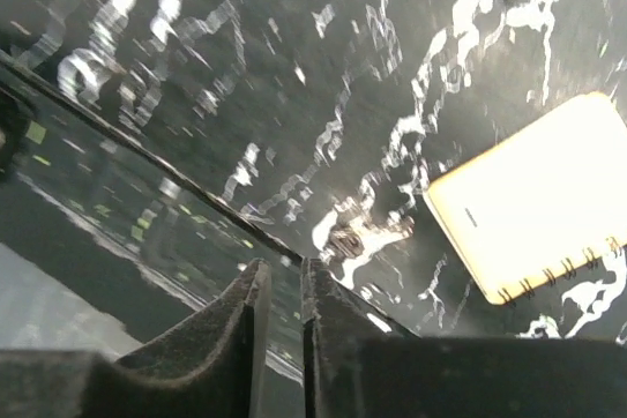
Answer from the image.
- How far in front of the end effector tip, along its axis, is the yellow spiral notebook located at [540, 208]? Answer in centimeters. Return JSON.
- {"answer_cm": 9.5}
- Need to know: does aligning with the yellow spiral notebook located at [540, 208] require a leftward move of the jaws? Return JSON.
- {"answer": false}
